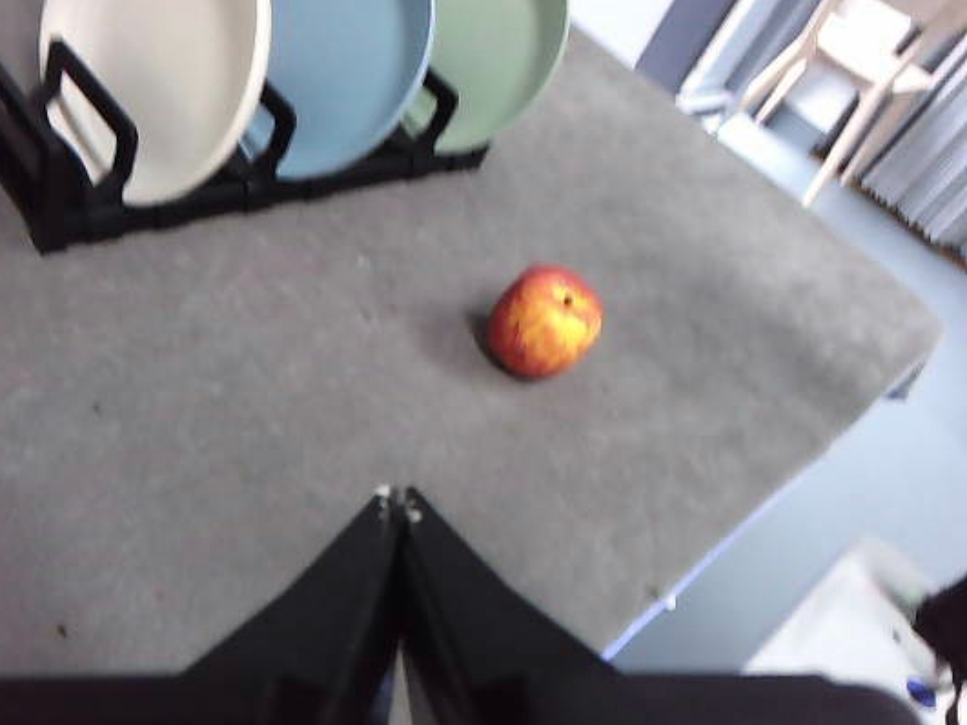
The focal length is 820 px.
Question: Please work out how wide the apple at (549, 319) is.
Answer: 77 mm

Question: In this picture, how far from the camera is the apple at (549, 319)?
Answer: 528 mm

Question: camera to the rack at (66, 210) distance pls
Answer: 493 mm

